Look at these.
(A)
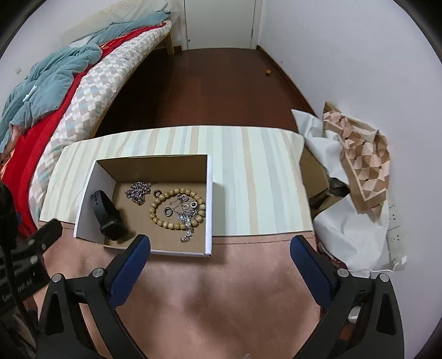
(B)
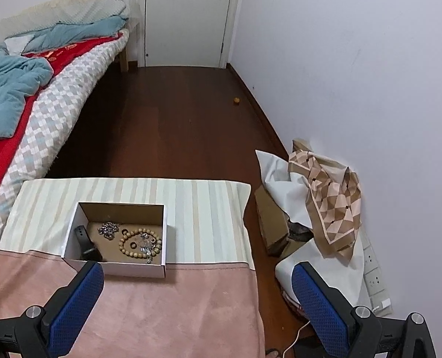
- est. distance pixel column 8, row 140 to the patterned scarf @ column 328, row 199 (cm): 113.9
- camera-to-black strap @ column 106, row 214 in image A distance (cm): 18.9
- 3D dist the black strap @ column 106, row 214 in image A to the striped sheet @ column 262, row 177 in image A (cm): 24.7
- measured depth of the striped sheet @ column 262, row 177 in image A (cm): 28.1
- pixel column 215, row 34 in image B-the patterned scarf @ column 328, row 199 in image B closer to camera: patterned scarf @ column 328, row 199 in image B
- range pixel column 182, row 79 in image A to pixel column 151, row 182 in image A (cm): 131.0
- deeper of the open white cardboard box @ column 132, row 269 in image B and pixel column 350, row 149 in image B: pixel column 350, row 149 in image B
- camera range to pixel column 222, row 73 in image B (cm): 222.2
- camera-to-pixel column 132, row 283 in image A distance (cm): 7.7
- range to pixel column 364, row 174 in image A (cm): 48.1
